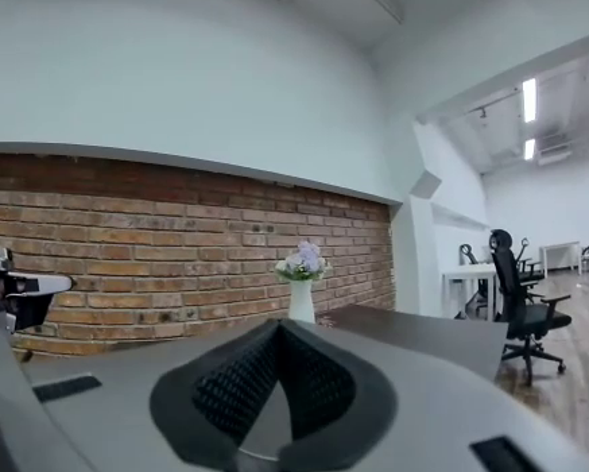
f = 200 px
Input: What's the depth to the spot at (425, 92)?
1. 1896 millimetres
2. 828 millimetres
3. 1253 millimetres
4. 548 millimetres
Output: 3
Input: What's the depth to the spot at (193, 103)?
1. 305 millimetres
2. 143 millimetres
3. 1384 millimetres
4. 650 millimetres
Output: 4
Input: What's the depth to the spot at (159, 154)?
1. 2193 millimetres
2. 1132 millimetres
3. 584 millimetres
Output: 3
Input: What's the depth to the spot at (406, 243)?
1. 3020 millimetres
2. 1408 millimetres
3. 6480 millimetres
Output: 2
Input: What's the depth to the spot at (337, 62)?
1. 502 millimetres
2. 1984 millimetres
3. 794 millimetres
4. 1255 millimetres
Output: 4
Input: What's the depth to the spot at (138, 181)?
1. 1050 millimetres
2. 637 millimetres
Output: 2
